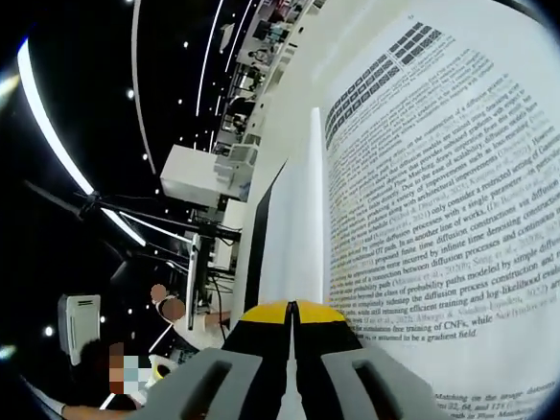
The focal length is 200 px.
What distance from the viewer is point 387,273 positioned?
71 millimetres

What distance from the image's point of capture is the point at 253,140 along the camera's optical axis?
123.26 inches

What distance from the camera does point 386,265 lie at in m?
0.073

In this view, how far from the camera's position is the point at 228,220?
78.89 inches

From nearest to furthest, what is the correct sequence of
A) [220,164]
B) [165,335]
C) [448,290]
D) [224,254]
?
1. [448,290]
2. [224,254]
3. [220,164]
4. [165,335]

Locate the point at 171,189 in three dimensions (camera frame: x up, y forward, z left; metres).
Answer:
(0.512, 4.419, 2.659)

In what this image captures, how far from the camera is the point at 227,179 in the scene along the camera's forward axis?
4050mm

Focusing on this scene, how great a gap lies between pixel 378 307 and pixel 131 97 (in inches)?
135.95

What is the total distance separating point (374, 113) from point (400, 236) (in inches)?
2.99

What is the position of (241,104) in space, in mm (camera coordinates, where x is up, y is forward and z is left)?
(2509, 4268, 935)

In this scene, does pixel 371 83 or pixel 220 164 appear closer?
pixel 371 83

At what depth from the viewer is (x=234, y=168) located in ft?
11.845

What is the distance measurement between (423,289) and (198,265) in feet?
1.846

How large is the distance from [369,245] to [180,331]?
1.903 m

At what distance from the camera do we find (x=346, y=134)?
12.8 centimetres

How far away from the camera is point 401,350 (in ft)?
0.165

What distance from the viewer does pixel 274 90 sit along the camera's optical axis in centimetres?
230.4

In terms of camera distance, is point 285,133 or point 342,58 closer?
point 342,58

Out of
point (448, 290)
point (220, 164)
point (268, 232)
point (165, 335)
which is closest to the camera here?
point (448, 290)

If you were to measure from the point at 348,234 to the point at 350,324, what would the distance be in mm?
48

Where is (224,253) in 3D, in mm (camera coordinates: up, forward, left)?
(-478, 2139, 610)

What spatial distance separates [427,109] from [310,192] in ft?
0.379

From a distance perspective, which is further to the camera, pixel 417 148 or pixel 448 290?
pixel 417 148
